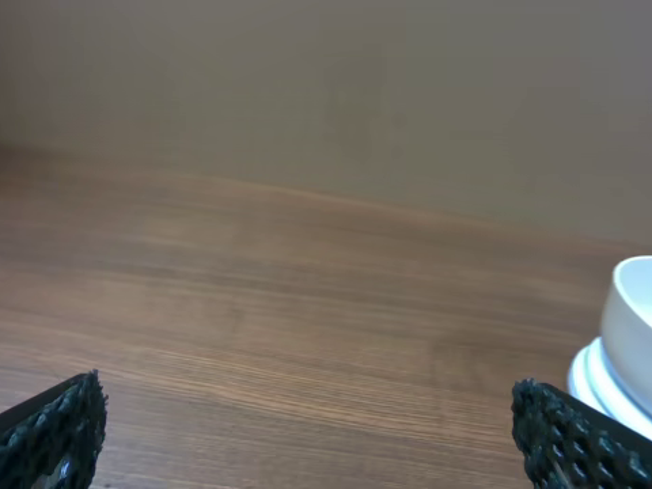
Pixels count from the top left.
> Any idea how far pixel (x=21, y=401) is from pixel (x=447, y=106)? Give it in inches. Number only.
20.5
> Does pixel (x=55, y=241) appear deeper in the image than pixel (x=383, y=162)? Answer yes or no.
No.
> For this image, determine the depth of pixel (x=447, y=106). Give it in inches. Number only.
21.7
